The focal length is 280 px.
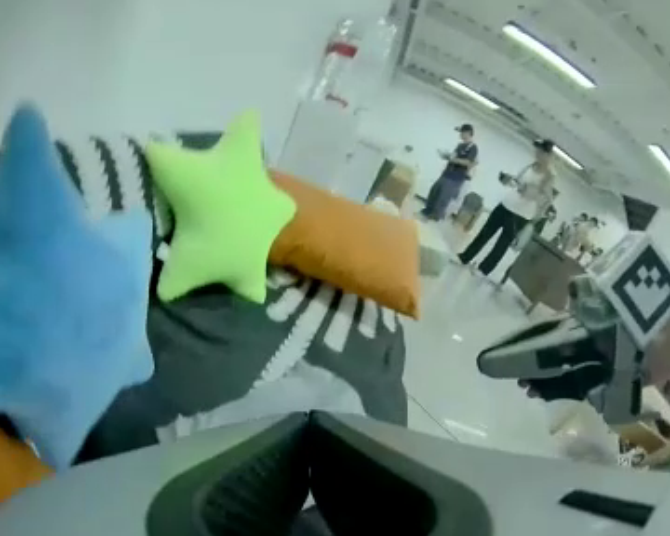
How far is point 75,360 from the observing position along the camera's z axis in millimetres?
198

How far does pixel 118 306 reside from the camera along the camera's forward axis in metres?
0.251

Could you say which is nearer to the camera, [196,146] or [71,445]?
[71,445]

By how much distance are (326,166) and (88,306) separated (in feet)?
4.081

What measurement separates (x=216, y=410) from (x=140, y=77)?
57.8cm

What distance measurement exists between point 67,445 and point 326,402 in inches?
14.54

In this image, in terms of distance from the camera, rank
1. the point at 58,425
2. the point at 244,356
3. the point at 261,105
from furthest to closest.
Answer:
the point at 261,105 > the point at 244,356 > the point at 58,425

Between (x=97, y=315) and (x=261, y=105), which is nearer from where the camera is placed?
(x=97, y=315)

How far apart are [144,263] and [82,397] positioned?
0.175 m

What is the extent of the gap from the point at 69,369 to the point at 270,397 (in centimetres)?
29.0

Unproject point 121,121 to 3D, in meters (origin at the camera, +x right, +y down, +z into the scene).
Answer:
(-0.368, -0.263, 0.389)

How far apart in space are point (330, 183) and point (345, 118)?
31.3 centimetres

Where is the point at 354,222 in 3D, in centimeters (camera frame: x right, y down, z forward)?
(4.8, -11.0, 68.1)

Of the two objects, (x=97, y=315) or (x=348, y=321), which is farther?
(x=348, y=321)

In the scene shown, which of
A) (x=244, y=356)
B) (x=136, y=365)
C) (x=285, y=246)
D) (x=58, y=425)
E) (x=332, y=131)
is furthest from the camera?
(x=332, y=131)

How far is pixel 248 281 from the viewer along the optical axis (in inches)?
21.85

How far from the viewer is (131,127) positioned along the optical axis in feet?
1.363

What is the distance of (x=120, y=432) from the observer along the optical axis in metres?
0.274

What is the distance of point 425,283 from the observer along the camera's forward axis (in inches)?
83.67

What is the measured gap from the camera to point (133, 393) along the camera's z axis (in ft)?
1.066

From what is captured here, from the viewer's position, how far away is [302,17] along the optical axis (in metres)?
0.817

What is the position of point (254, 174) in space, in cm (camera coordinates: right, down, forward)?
(-14.9, -17.8, 50.3)

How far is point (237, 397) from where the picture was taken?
0.394 meters
